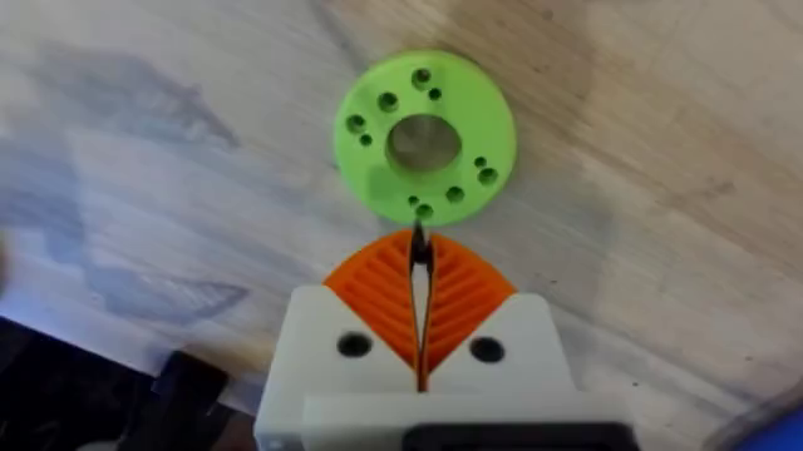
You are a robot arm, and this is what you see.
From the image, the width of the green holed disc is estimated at 8.7 cm.
